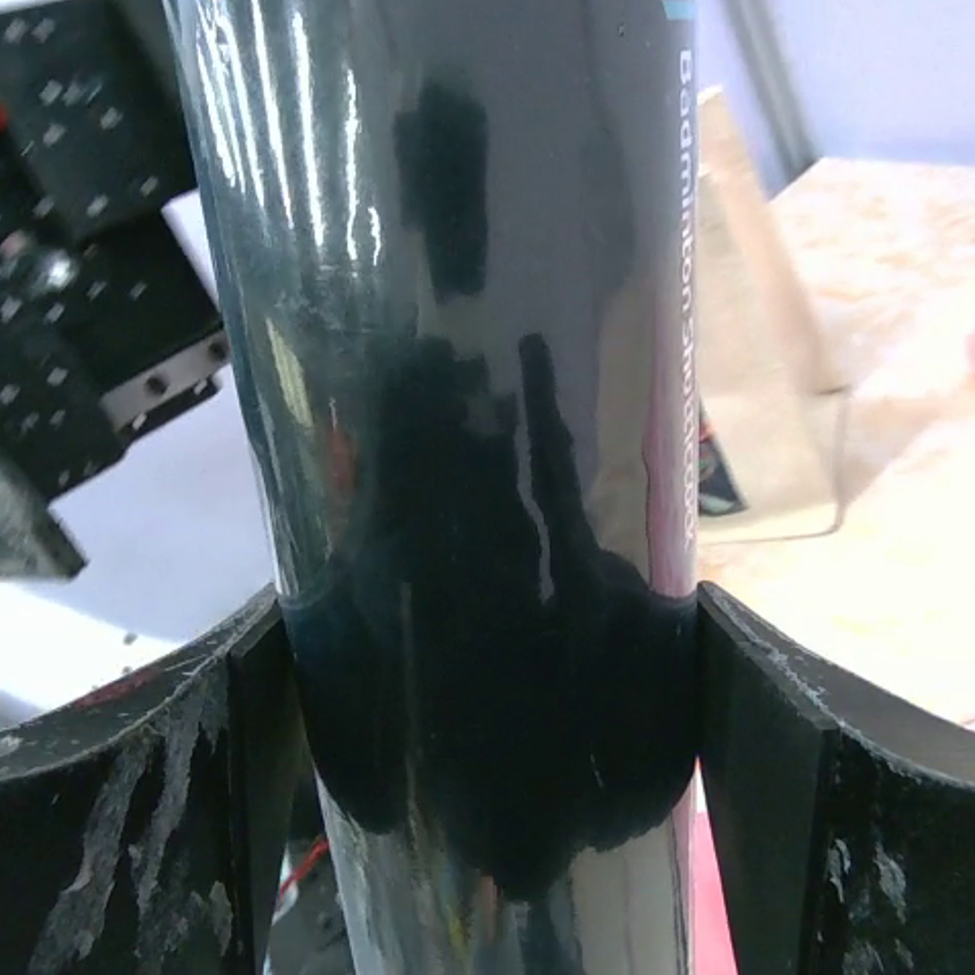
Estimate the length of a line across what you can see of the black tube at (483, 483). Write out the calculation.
Physical span ≈ 5.7 cm
Edges: (264, 485), (695, 482)
Span in the image = √((695 − 264)² + (485 − 482)²) = 431 px
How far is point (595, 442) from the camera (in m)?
0.095
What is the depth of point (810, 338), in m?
0.558
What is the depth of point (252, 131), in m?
0.084
